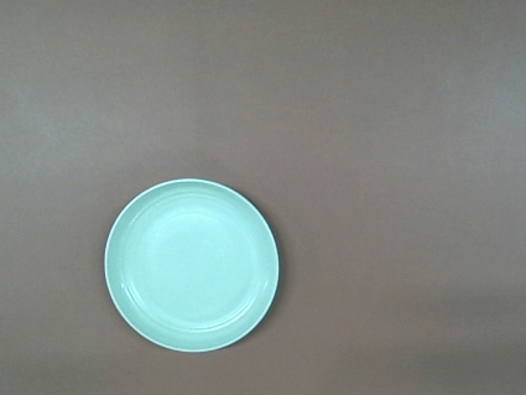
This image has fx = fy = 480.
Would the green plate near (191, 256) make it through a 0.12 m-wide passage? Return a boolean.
False
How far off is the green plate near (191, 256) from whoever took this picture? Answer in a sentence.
Measured from the camera, the green plate near (191, 256) is 56.4 cm away.
